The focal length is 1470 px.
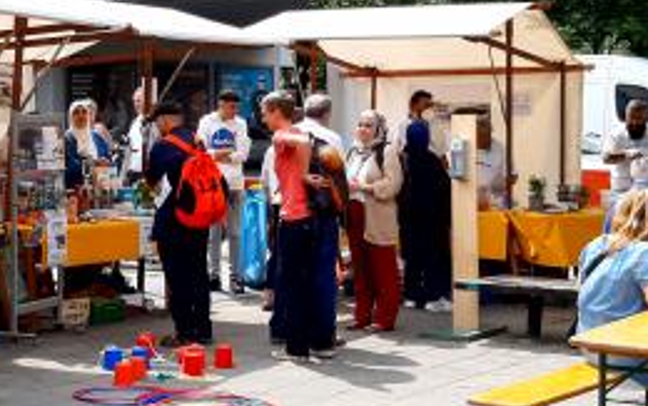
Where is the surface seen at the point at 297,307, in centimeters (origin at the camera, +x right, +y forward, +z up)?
(-18, 1023, -72)

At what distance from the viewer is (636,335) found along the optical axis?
20.7 ft

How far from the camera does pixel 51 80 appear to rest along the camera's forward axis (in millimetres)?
34696

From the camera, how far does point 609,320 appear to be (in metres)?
7.06

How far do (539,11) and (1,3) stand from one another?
4849mm

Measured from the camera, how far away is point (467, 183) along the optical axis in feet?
37.6

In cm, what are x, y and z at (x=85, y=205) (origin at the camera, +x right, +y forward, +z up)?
(-204, 1256, -2)

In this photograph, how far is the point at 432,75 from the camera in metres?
14.9

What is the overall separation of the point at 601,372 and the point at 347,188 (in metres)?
5.09

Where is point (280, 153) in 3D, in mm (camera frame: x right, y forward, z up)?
(-298, 10051, 340)

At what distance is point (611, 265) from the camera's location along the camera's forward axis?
7.11 meters

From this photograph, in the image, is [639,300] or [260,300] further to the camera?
[260,300]

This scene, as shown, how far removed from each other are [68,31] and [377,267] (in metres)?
3.38

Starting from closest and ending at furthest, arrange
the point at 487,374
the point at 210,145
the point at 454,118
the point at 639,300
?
the point at 639,300 → the point at 487,374 → the point at 454,118 → the point at 210,145

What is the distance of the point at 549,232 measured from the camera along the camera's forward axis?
39.9 feet

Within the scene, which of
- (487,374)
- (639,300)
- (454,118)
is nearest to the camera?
(639,300)

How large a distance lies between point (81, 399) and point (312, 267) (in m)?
2.08

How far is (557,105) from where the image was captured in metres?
14.2

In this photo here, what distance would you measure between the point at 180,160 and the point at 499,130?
486 centimetres

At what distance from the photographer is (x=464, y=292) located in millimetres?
11515

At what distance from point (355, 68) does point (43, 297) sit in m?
4.69

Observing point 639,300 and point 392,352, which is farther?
point 392,352

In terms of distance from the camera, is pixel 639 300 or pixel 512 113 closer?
pixel 639 300
